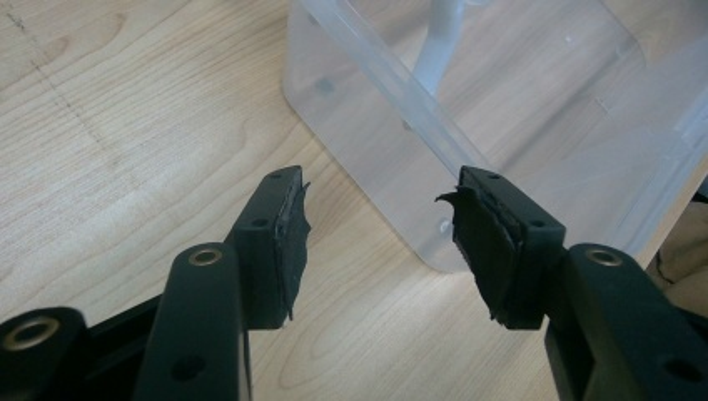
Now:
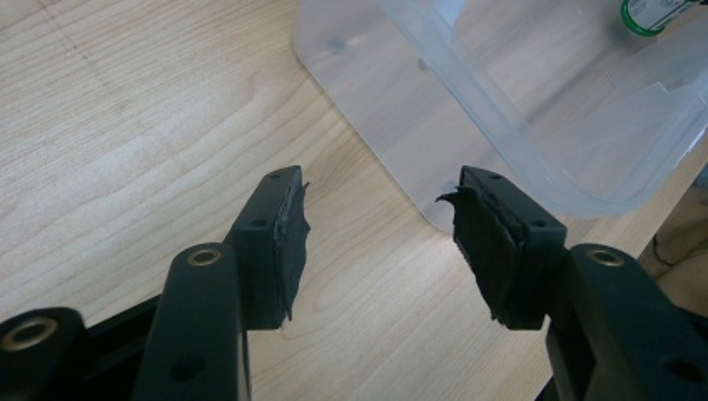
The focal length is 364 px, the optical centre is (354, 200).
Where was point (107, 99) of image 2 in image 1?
[101, 156]
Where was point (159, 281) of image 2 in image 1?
hidden
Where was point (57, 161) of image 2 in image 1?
[52, 221]
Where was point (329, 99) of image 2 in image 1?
[320, 142]
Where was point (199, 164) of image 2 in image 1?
[193, 216]
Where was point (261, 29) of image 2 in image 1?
[251, 75]
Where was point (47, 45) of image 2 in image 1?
[41, 106]
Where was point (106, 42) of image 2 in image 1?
[98, 99]
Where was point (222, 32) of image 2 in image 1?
[213, 81]
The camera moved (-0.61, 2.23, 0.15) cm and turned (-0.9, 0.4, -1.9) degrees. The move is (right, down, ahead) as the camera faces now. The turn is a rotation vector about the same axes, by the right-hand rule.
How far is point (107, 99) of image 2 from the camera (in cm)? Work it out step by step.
Match in image 1: (101, 156)
Lens distortion: small
Without the rotation = (101, 156) rotated by (0.9, -0.4, 1.9) degrees = (98, 141)
Disparity in y = 141 − 99 = 42 px
Pixels from centre = 141 − 200 = -59 px
Depth = (focal length × move down − pixels from centre × move ahead) / disparity = (364 × 2.23 − (-59) × 0.15) / 42 = (811.72 − (-8.85)) / 42 = 820.57 / 42 = 19.5 cm
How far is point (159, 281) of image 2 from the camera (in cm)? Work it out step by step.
Match in image 1: hidden, so can't triangulate
Depth ≈ 17.9 cm
